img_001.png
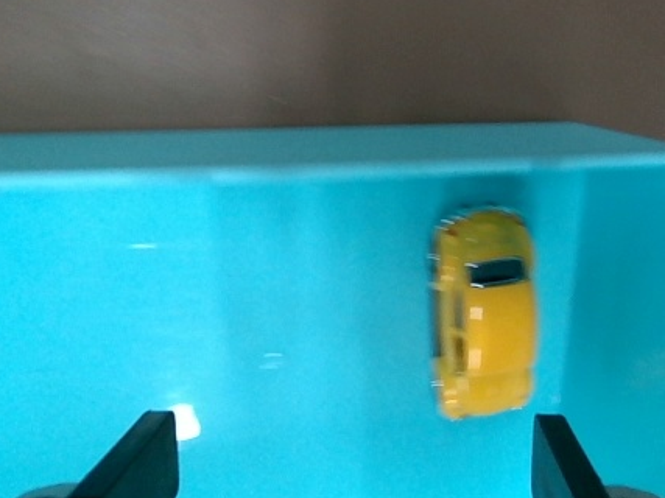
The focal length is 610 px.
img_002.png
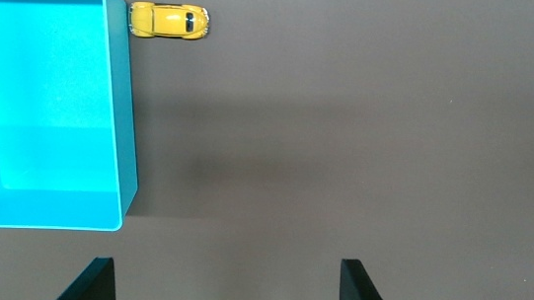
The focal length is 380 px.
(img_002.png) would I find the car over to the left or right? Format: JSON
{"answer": "left"}

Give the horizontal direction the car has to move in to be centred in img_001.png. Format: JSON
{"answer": "left"}

